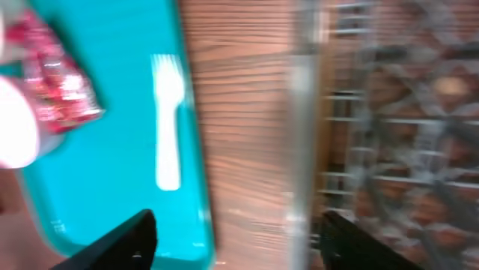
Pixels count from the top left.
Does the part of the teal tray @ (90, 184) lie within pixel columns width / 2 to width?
No

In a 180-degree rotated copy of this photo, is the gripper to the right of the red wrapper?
No

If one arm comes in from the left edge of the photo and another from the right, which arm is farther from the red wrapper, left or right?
Right

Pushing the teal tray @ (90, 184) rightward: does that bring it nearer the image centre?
Yes

